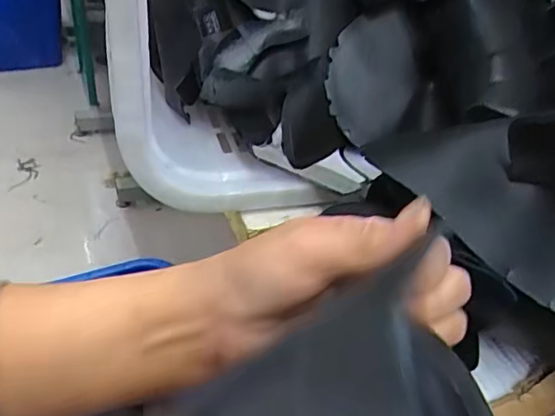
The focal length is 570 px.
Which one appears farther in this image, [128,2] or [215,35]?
[215,35]

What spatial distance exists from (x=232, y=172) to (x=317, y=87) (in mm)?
138

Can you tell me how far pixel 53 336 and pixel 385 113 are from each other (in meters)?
0.462

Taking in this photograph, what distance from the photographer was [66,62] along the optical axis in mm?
2502

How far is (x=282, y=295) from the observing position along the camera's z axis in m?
0.264

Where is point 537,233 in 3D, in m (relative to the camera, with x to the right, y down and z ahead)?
(0.182, 0.018, 0.399)

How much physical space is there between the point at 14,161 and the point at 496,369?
171.8 cm

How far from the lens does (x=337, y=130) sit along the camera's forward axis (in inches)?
25.35

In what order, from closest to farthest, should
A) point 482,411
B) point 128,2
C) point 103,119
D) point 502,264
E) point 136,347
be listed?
point 482,411
point 136,347
point 502,264
point 128,2
point 103,119

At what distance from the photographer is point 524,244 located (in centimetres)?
39.4

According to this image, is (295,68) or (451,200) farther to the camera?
(295,68)

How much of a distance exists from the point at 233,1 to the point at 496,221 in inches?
16.49

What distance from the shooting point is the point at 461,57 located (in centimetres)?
56.9

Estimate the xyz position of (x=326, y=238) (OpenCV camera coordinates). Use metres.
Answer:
(0.022, 0.014, 0.257)

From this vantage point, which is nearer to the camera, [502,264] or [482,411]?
[482,411]

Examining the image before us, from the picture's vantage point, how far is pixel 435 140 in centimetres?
47.7

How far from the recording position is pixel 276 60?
24.81 inches

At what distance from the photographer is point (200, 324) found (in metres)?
0.278

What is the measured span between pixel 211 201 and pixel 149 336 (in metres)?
0.320

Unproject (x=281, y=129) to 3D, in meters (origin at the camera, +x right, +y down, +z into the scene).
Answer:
(0.004, -0.085, 0.615)

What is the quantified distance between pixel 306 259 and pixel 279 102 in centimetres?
39.7

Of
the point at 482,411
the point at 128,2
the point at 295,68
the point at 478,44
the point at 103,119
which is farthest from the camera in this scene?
the point at 103,119

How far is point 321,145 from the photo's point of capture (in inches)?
24.99
